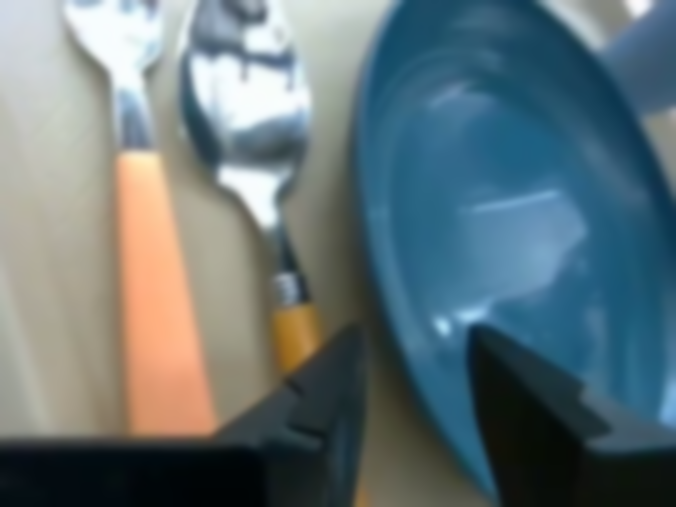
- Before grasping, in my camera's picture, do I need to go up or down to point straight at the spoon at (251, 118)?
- Needs to go up.
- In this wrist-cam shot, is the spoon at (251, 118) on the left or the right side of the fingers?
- Left!
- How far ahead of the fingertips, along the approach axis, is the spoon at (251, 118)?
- Still 5.8 centimeters.
